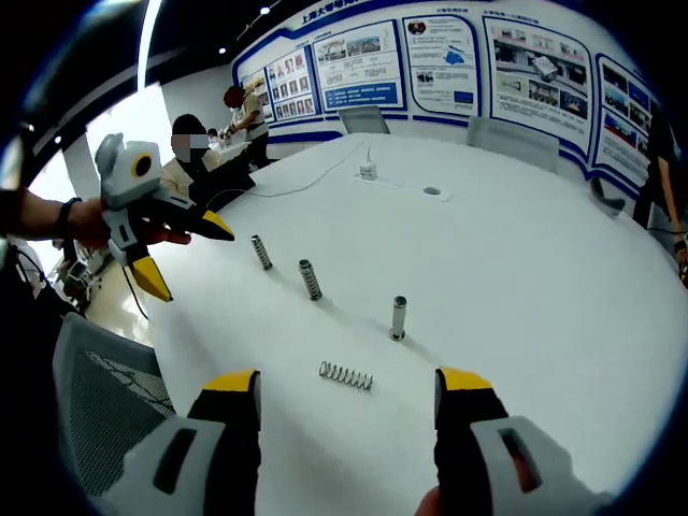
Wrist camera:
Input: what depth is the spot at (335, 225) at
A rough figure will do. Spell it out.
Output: Forty centimetres.
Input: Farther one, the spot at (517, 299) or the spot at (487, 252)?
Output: The spot at (487, 252).
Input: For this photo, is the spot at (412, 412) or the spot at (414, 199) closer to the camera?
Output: The spot at (412, 412).
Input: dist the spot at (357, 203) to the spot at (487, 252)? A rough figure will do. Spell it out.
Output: Twenty-seven centimetres.
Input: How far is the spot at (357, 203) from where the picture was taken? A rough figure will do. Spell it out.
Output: Forty-five centimetres.
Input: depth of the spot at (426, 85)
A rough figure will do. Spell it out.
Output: One hundred fifty-one centimetres.
